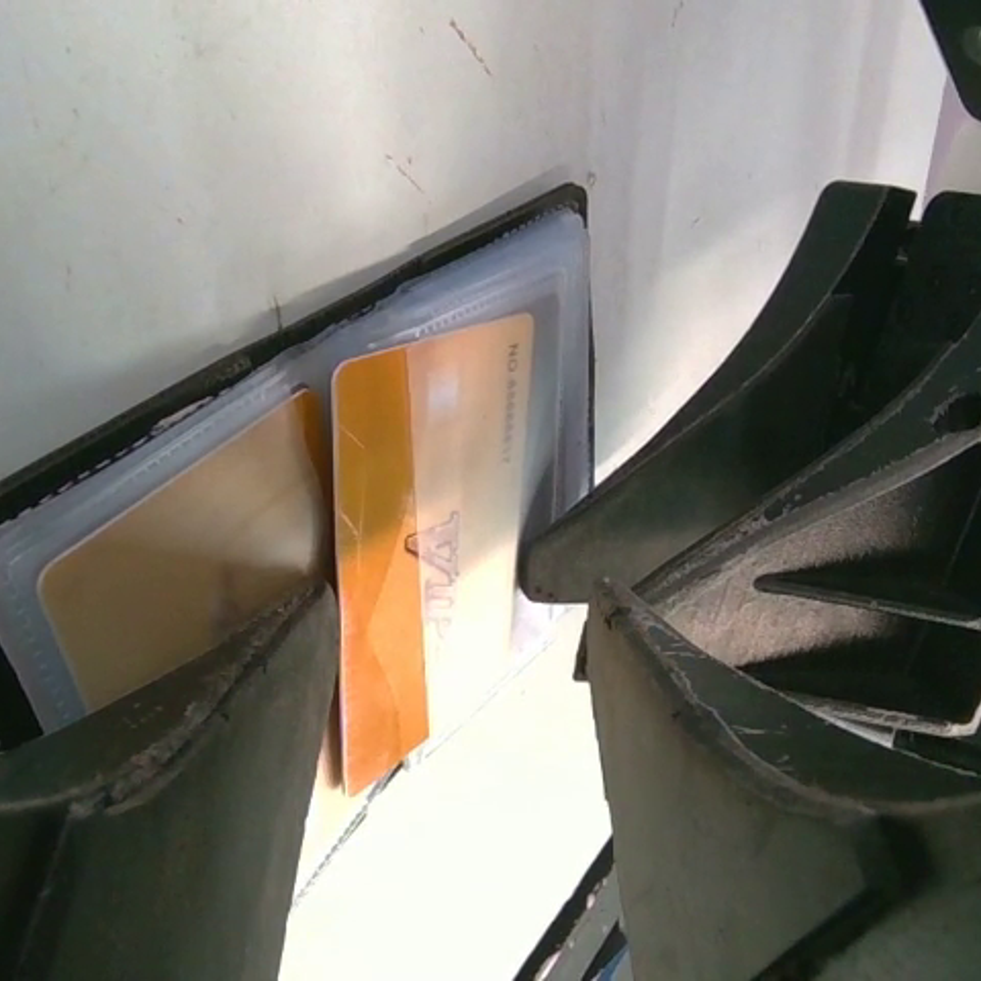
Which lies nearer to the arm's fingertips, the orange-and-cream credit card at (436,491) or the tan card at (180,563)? The orange-and-cream credit card.
